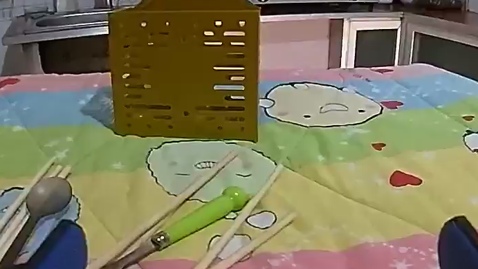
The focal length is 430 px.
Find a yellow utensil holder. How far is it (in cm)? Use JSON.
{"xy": [183, 51], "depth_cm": 41.0}
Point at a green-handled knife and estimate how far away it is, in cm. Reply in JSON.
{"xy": [233, 198], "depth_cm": 30.8}
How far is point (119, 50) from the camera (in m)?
0.41
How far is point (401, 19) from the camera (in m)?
1.75
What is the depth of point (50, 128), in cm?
43.1
